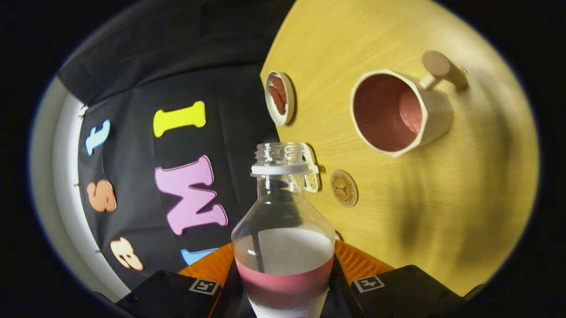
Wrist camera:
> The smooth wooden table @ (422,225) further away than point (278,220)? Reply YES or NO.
YES.
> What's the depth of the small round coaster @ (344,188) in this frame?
I'd say 39.7 cm.
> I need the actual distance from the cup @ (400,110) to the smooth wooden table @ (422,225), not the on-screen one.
Looks like 22.1 cm.
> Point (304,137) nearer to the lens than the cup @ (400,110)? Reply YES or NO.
NO.
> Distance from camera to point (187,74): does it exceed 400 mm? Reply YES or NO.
YES.
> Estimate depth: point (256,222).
Looks like 8.9 cm.
